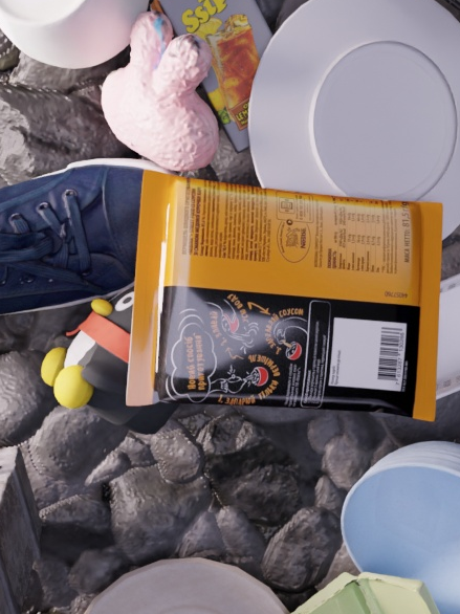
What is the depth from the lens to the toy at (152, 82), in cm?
68.0
